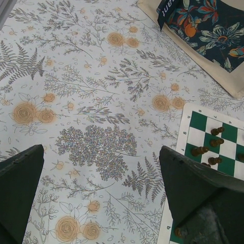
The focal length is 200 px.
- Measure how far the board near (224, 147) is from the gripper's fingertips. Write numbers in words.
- thirty-seven centimetres
